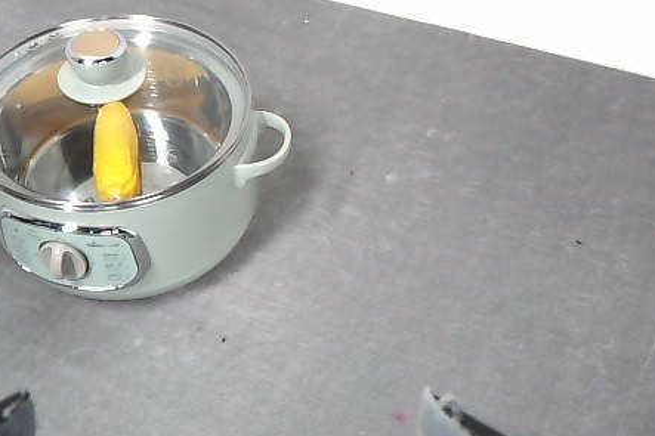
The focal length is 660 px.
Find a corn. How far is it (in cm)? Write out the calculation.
Position in the image: (116, 150)
Opposite edges: (94, 153), (138, 149)
Apparent span = √((138 − 94)² + (153 − 149)²) = 44 px
Physical span ≈ 3.9 cm
Distance from the camera = focal length × physical span ÷ apparent span = 660 × 3.9 ÷ 44 = 58.5 cm
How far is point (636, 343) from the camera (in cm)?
56.0
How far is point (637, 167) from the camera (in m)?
0.675
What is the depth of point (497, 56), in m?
0.786
